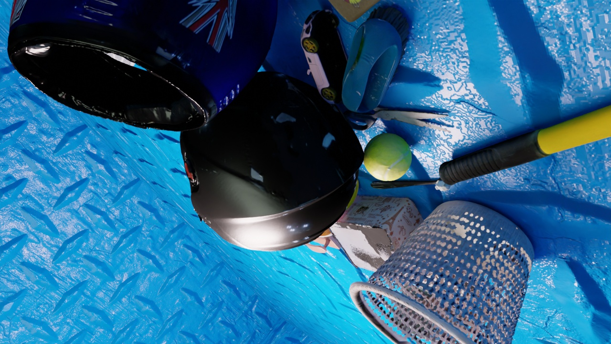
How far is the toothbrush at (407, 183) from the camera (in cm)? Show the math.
Edges: (372, 182), (450, 185)
True size across the line of sight ≈ 12.1 cm
Apparent size = √((450 − 372)² + (185 − 182)²) = 78 px
Focal length ≈ 440 px
Depth = focal length × true size ÷ apparent size = 440 × 12.1 ÷ 78 = 68.3 cm
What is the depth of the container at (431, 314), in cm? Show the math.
Edges: (386, 289), (467, 340)
True size across the line of sight ≈ 19.7 cm
Apparent size = √((467 − 386)² + (340 − 289)²) = 96 px
Depth = focal length × true size ÷ apparent size = 440 × 19.7 ÷ 96 = 90.3 cm
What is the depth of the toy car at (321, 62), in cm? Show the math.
Edges: (315, 10), (335, 103)
True size across the line of sight ≈ 11.6 cm
Apparent size = √((335 − 315)² + (103 − 10)²) = 95 px
Depth = focal length × true size ÷ apparent size = 440 × 11.6 ÷ 95 = 53.7 cm
